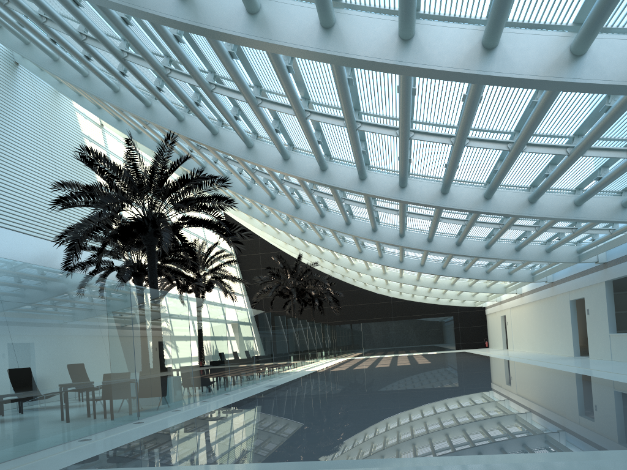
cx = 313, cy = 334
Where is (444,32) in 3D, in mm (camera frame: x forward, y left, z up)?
(6166, -1510, 3485)

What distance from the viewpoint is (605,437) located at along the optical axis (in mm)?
5938

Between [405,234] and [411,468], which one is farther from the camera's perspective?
[405,234]

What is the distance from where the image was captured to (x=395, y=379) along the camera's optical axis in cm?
1680

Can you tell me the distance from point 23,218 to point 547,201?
1650 cm

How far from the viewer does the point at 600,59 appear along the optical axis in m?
5.89

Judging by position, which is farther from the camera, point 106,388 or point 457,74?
point 106,388

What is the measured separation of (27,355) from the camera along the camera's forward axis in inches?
289

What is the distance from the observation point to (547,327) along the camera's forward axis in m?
24.9

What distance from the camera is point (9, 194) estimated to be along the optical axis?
17977mm

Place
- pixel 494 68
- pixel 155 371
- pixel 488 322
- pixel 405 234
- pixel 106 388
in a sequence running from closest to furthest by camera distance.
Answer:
pixel 494 68 < pixel 106 388 < pixel 155 371 < pixel 405 234 < pixel 488 322

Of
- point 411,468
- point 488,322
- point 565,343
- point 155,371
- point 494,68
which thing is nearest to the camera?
point 411,468

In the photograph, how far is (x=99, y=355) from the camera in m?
9.11

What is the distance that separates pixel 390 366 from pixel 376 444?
1892 cm

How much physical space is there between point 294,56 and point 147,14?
6.56ft

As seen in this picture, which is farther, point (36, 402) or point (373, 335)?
point (373, 335)

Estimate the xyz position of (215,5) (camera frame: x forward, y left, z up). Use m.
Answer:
(6.61, 1.22, 4.07)

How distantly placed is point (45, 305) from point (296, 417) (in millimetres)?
4386

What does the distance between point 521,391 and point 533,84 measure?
6.47m

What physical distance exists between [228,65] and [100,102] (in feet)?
36.2

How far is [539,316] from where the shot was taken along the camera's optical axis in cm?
2613

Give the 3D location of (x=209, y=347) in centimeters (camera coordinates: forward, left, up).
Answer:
(1440, 280, -37)

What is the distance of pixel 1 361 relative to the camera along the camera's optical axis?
6.87 meters
